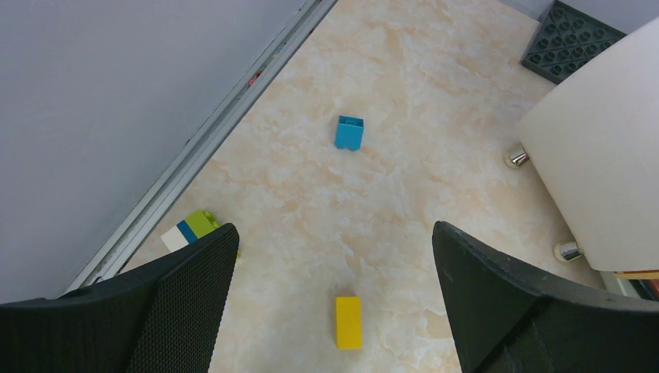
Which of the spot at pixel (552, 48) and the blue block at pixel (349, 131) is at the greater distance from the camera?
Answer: the spot at pixel (552, 48)
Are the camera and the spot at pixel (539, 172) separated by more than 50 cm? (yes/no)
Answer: no
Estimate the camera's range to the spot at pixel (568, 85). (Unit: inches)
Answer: Roughly 11.0 in from the viewpoint.
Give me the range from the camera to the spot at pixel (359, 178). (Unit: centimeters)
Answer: 40.8 cm or so.
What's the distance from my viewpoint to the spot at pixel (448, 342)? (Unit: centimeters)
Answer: Close to 36.2 cm.
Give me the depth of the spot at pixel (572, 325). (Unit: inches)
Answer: 2.4 in from the camera.
